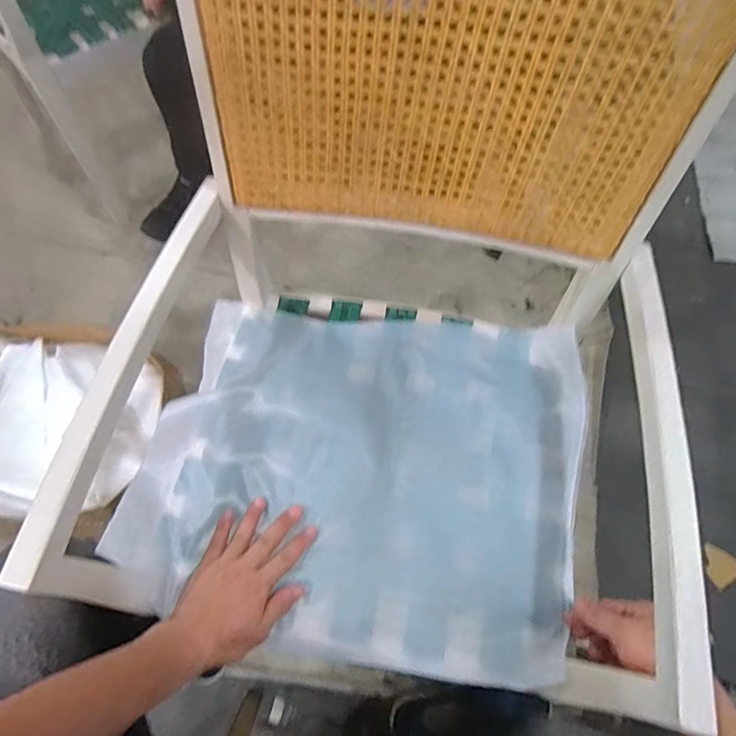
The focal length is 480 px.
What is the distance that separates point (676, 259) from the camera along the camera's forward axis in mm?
1360

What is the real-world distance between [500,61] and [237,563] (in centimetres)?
57.7

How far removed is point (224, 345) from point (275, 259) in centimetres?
53.8

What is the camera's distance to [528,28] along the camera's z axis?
1.331ft

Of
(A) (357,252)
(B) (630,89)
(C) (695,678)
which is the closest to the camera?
(C) (695,678)

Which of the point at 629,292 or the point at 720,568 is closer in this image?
the point at 629,292

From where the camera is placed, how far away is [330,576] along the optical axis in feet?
1.877

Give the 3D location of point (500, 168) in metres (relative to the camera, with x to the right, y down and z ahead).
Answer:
(0.139, -0.209, 0.503)

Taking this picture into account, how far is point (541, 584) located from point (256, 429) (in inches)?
15.65

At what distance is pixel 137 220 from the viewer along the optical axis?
4.236 feet

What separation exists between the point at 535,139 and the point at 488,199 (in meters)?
0.079

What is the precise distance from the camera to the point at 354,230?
1.315m

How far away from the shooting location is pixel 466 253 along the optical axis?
1.310 metres

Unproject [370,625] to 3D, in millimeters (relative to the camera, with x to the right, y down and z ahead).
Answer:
(3, 293, 547)

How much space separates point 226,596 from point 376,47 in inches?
22.14

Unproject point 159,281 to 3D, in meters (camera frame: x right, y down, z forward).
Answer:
(-0.228, -0.094, 0.525)

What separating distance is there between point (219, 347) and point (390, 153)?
1.213 ft

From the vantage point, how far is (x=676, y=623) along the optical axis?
15.34 inches

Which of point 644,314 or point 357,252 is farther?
point 357,252

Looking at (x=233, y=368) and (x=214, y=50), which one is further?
(x=233, y=368)

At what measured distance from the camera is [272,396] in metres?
0.642

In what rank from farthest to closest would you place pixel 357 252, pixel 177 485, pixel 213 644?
pixel 357 252, pixel 177 485, pixel 213 644

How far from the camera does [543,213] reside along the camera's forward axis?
53.3 centimetres
